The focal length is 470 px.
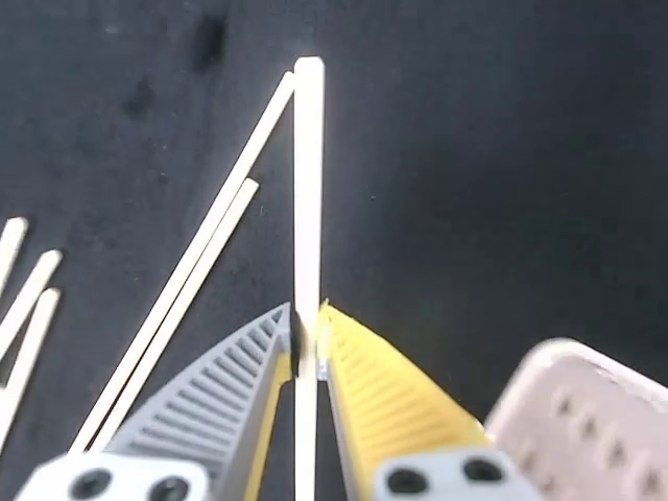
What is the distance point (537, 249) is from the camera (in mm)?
204

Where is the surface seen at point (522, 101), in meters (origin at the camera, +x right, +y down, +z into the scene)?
(0.081, -0.058, 0.193)

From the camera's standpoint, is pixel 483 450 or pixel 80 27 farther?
pixel 80 27

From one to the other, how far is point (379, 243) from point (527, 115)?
0.079 meters

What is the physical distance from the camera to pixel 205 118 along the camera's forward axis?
0.614ft

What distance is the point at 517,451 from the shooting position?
202 mm

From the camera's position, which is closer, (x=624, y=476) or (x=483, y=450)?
(x=483, y=450)

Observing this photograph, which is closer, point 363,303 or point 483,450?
point 483,450

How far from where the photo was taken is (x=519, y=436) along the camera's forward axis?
205 mm

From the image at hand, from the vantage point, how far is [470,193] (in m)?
0.198

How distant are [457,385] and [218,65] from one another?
0.554ft

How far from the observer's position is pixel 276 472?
216 mm

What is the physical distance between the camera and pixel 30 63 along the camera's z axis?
0.590ft

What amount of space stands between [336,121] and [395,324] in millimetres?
89

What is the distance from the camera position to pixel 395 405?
0.313 feet

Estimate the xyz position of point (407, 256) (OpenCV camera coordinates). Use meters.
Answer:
(0.036, 0.005, 0.201)

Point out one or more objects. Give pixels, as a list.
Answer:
- basket (585, 407)
- single chopstick (307, 188)

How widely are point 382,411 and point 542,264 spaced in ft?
0.461
